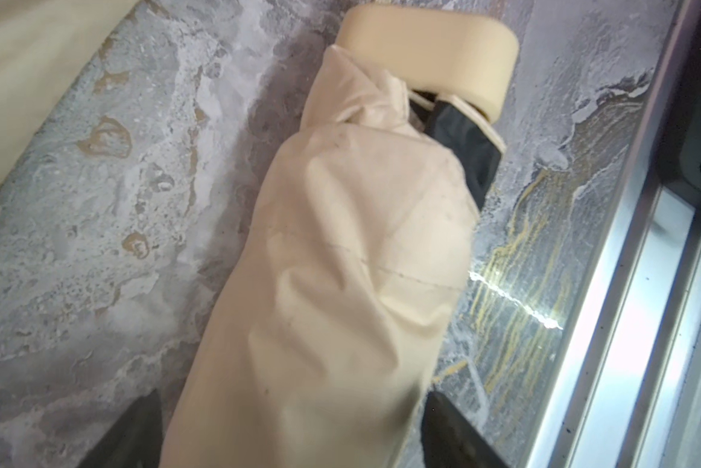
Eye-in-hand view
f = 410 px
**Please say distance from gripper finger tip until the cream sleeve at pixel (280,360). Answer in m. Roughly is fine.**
0.01 meters

